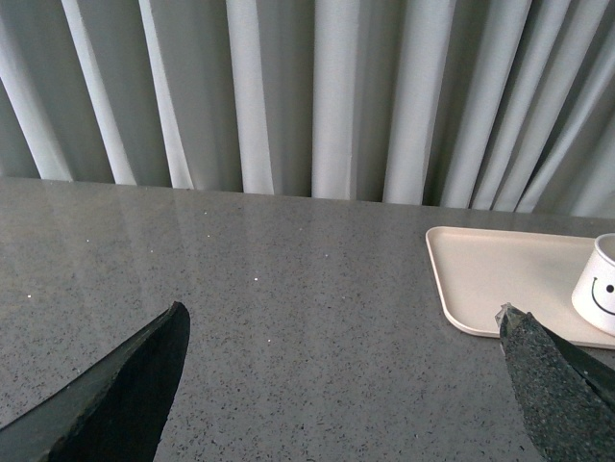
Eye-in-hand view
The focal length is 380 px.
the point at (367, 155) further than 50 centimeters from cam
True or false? true
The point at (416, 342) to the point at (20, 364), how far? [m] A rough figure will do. around 0.40 meters
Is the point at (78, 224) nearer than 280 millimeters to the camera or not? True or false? false
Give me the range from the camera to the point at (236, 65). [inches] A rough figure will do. around 23 inches
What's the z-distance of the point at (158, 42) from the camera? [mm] around 552 millimeters
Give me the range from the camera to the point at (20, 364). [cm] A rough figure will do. around 38 centimeters
